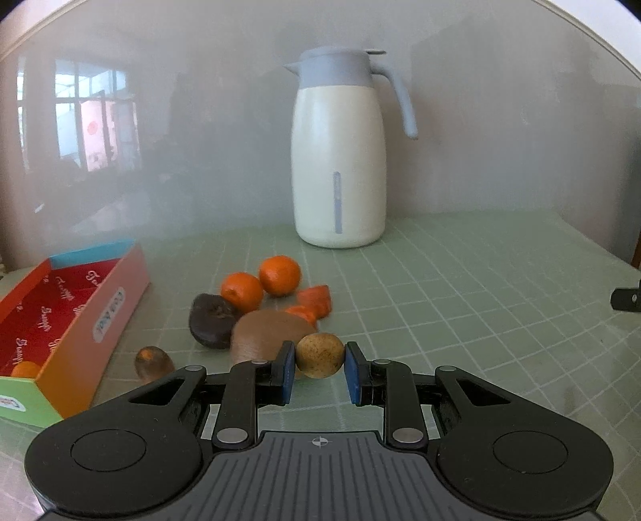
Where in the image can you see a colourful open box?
(70,317)

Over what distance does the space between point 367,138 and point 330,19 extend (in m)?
0.243

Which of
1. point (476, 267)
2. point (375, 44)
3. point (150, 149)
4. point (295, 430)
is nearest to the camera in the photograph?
point (295, 430)

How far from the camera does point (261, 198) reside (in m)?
0.473

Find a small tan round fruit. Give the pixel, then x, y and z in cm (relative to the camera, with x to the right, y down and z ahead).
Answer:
[319, 355], at (0.0, 3.4, 12.8)

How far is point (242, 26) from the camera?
1.098 ft

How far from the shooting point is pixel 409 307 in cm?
27.3

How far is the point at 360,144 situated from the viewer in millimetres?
333

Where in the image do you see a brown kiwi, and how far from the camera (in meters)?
[267, 335], 0.187 meters

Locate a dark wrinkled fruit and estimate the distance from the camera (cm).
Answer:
(211, 321), 22.7 cm

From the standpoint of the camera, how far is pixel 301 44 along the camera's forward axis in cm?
36.2

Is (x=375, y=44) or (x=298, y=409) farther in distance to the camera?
(x=375, y=44)

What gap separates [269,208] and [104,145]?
33.1cm

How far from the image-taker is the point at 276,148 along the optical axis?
17.29 inches

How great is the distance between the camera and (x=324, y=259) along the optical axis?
1.200ft

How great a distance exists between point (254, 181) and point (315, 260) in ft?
0.624

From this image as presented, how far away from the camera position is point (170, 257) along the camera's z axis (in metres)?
0.401

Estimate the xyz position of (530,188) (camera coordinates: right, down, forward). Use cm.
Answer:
(45.0, -19.1, 50.9)

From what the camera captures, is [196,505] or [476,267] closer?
[196,505]

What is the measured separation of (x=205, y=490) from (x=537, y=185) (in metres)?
0.720

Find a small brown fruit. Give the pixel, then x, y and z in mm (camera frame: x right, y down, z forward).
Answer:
(153, 363), at (-119, 61, 186)

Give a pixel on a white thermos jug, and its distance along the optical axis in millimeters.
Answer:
(339, 160), 336 millimeters

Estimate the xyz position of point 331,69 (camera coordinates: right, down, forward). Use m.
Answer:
(0.013, -0.247, 0.295)
